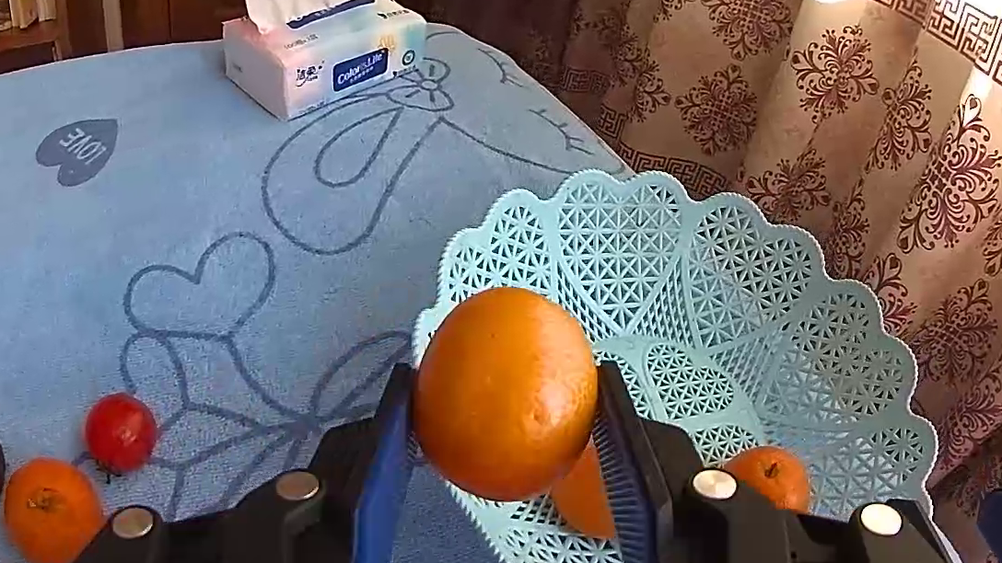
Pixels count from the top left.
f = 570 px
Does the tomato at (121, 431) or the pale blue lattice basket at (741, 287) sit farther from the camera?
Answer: the pale blue lattice basket
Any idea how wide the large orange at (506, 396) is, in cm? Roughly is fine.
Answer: 4 centimeters
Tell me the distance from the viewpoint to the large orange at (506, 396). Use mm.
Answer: 98 millimeters
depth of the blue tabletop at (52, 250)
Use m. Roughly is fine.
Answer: 0.22 meters
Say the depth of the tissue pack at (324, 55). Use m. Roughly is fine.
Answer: 0.34 meters
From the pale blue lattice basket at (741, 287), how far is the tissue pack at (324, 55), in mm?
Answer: 286 millimeters
